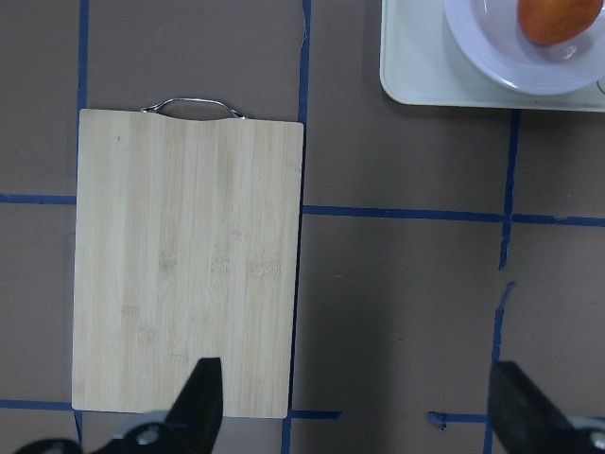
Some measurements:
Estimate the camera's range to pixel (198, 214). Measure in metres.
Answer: It's roughly 0.478 m from the lens.
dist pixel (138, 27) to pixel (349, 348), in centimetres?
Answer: Somewhere around 42.7 cm.
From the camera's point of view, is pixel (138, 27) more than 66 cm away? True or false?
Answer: False
